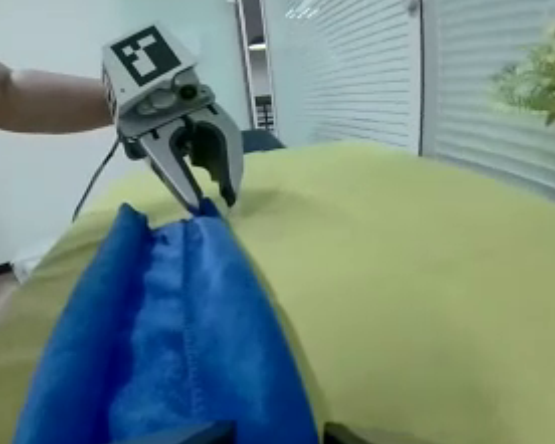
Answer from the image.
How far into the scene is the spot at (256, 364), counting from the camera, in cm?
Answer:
about 12.4 centimeters
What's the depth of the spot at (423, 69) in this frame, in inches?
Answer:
about 20.0 inches
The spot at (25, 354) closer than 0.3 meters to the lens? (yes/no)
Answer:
yes
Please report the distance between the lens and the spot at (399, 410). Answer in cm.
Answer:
about 10.3 centimeters
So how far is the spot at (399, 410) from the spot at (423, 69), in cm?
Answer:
about 58.0 centimeters
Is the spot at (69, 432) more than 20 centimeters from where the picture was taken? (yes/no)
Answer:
no
